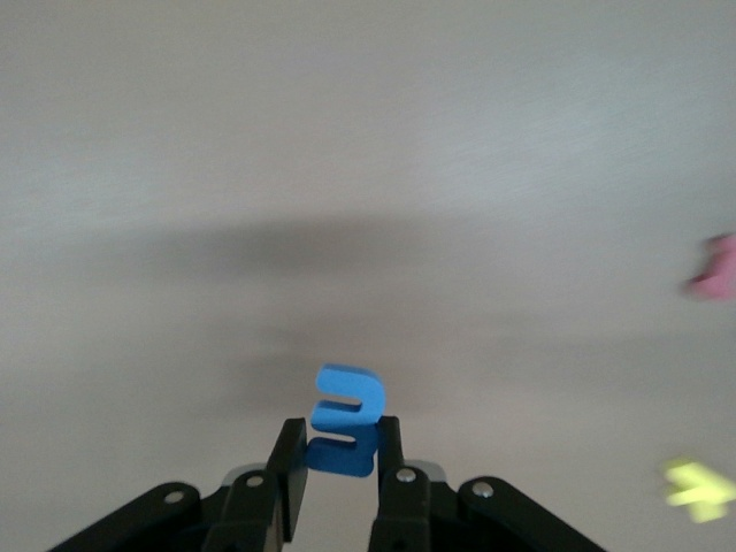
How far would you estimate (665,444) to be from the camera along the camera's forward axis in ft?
0.803

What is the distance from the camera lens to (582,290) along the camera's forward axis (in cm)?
23.5

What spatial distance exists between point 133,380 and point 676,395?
1.024ft

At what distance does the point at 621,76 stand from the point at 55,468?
1.317ft

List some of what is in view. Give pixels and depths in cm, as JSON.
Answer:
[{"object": "blue letter", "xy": [344, 421], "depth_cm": 14.5}]

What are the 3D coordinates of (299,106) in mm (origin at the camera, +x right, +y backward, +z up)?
(-37, -233, 90)

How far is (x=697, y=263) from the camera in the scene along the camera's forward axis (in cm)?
22.7

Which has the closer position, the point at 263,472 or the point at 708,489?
the point at 263,472

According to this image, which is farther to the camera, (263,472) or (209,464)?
(209,464)

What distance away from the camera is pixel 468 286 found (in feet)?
0.789

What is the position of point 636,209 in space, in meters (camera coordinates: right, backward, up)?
(0.136, -0.226, 0.035)

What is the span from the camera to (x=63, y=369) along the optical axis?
272 millimetres

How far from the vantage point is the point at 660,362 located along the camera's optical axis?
238 millimetres

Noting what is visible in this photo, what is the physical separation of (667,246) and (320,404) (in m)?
0.196

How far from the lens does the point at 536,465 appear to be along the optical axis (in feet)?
0.833

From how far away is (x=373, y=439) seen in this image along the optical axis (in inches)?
5.72

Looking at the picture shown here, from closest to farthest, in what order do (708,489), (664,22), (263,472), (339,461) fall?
1. (263,472)
2. (339,461)
3. (664,22)
4. (708,489)

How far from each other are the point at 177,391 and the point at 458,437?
6.65 inches
